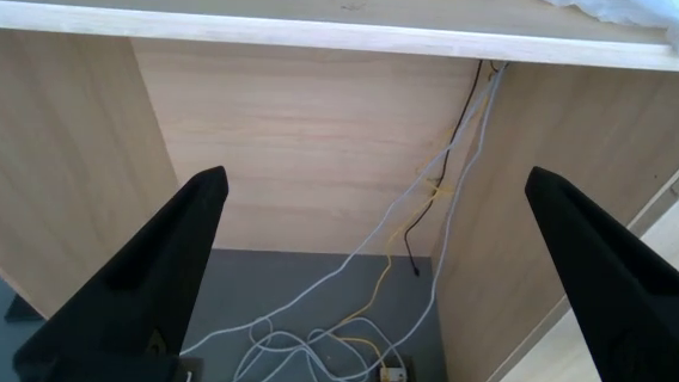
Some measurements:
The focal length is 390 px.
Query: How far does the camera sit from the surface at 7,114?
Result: 0.480m.
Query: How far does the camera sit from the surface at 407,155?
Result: 0.944m.
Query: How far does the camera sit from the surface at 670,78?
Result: 0.387m.
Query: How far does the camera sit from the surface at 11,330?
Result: 0.998m.
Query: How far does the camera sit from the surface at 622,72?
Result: 0.453m.
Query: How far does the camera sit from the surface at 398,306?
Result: 1.117m.
